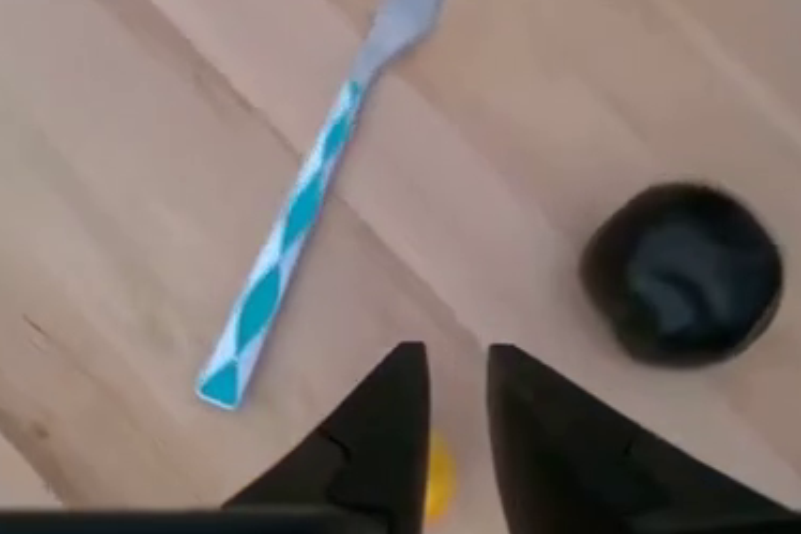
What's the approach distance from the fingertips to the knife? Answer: 17.0 centimeters.
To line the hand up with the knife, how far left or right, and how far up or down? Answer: Left 0.7 centimeters; up 5.3 centimeters.
